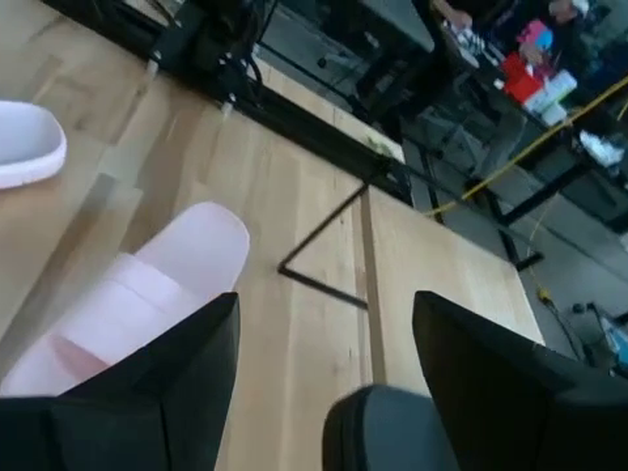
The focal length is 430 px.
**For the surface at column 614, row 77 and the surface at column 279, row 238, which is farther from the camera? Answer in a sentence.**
The surface at column 614, row 77 is further away.

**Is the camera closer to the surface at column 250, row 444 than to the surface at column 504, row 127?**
yes

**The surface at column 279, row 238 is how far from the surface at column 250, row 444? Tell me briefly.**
About 0.23m apart.

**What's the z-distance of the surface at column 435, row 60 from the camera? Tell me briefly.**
2.66m, roughly.

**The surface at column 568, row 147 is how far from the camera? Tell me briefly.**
2.57m, roughly.

